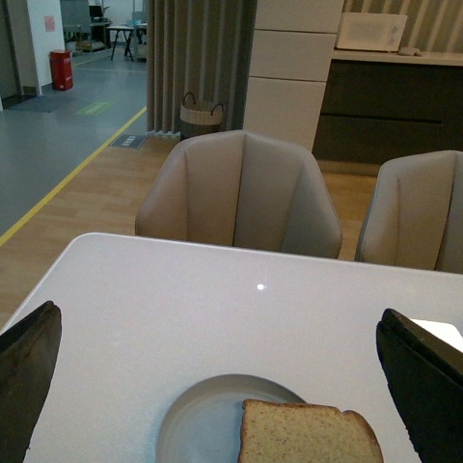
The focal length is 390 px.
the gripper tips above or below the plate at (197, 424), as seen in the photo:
above
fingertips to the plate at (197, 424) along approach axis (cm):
20.2
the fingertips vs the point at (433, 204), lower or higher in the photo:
lower
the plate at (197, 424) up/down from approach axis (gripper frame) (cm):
down: 34.6
